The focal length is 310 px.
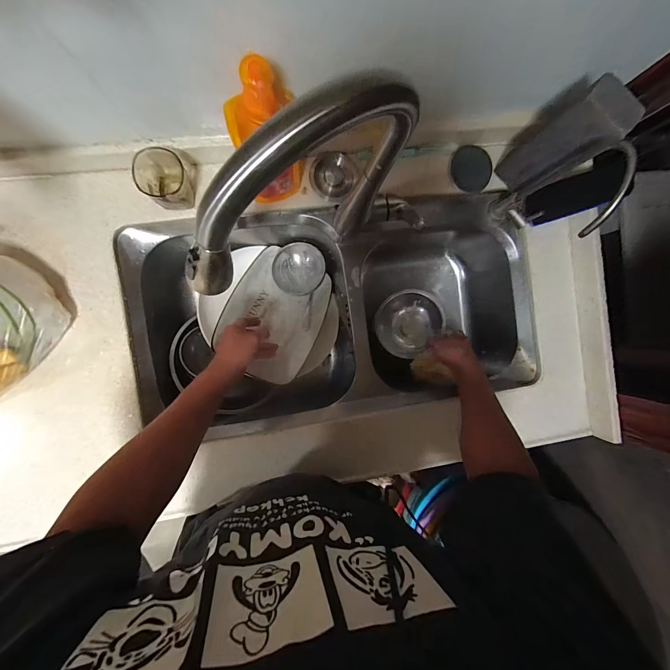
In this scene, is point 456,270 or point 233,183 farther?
point 456,270

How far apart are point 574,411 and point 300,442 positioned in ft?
1.857

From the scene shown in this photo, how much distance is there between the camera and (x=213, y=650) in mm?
198

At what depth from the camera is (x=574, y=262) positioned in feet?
2.067

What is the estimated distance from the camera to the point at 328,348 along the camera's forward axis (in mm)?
684

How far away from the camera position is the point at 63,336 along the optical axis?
525 mm

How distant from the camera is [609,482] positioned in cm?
67.4

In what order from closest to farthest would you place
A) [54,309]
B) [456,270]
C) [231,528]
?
[231,528], [54,309], [456,270]

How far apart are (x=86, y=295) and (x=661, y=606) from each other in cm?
117.0

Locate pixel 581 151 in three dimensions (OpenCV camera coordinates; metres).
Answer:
(0.364, -0.270, 0.464)

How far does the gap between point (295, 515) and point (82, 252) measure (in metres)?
0.544

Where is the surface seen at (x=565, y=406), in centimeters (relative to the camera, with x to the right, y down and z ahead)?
(47.9, 14.9, 65.6)

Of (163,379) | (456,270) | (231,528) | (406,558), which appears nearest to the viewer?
(406,558)

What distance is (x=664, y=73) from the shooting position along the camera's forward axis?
488 mm

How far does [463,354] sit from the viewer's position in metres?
0.579

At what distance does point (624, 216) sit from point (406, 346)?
104.4cm

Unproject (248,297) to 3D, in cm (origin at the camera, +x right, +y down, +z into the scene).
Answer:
(-18.3, -8.0, 66.9)

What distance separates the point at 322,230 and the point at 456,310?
42.4 centimetres

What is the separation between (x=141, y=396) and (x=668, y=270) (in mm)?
1452

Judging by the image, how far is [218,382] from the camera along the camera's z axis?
43.8 centimetres

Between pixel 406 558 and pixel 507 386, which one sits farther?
pixel 507 386

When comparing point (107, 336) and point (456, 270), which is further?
point (456, 270)

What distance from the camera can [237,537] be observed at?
1.033ft
